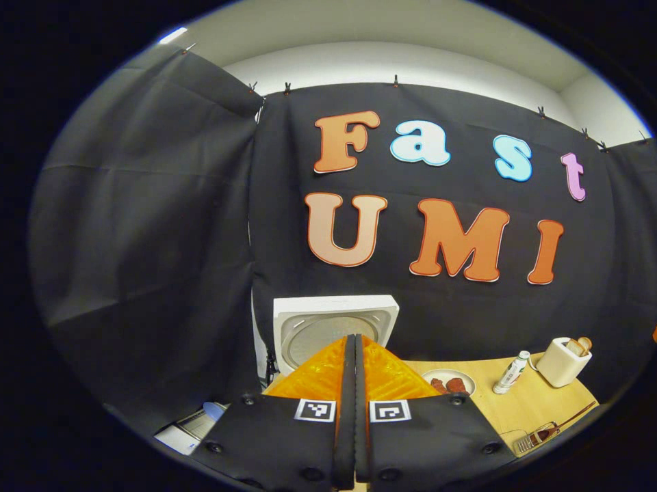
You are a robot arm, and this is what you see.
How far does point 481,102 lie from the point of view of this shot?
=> 0.517 meters.
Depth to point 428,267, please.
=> 0.636 meters.
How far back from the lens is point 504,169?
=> 0.526 meters.
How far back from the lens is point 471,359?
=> 0.600 meters.
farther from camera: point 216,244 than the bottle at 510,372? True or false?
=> True.
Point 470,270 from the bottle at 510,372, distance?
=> 0.433 meters.
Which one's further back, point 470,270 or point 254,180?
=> Point 254,180.
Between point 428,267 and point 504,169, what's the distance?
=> 0.487 meters.
